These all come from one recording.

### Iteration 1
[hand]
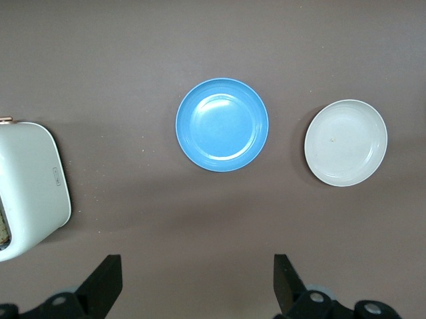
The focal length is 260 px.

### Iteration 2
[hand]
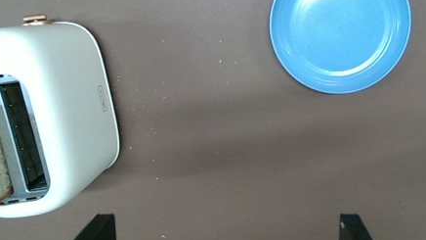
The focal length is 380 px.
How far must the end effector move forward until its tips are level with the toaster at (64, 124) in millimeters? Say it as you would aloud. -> Two hundred seventy-one millimetres
